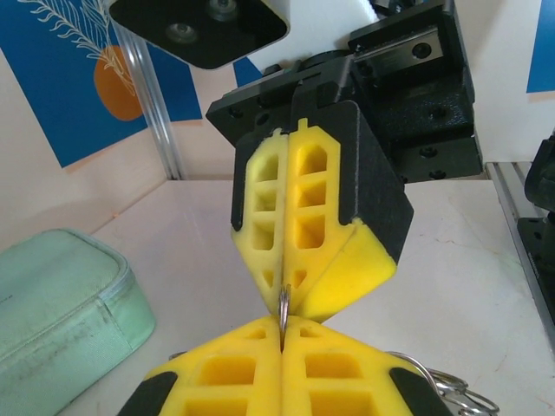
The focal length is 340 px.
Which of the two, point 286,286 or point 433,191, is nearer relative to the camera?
point 286,286

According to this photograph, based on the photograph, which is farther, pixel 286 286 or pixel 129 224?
pixel 129 224

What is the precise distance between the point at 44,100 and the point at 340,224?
706 mm

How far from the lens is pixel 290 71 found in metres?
0.131

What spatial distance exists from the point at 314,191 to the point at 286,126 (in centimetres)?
2.9

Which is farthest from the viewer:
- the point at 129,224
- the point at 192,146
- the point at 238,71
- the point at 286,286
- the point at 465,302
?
the point at 192,146

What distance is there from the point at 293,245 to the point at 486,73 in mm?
630

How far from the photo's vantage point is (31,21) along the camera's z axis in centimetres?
58.8

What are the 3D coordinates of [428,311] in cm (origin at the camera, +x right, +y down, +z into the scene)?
(16.0, 11.0, 35.9)

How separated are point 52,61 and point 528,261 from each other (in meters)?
0.817

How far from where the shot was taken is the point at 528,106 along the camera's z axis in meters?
0.574

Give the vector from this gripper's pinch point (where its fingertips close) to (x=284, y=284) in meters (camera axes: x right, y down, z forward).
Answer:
(0.001, -0.011, 0.011)

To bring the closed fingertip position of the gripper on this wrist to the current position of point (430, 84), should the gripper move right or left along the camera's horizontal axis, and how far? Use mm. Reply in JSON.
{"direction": "right", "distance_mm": 52}

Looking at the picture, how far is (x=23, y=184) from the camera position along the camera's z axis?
58.1cm

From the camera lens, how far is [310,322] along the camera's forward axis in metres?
0.085

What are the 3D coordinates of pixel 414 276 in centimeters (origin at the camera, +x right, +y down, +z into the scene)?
(16.5, 8.3, 40.9)

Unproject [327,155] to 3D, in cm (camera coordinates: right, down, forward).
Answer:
(1.5, -1.6, 10.4)

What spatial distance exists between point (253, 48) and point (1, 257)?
0.496 m

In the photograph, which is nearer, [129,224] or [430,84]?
[430,84]

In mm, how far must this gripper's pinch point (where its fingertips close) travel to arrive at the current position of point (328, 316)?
21

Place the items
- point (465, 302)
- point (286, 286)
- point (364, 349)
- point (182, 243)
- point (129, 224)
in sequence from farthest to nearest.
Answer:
point (129, 224)
point (182, 243)
point (465, 302)
point (286, 286)
point (364, 349)

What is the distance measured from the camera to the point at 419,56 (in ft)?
0.369

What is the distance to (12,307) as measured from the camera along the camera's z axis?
13.37 inches

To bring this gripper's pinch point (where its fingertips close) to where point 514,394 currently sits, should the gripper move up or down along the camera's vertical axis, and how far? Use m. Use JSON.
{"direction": "down", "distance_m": 0.116}

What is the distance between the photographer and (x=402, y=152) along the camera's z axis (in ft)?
0.450

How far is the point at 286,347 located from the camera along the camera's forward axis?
0.243 ft

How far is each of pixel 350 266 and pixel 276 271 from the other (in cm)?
2.3
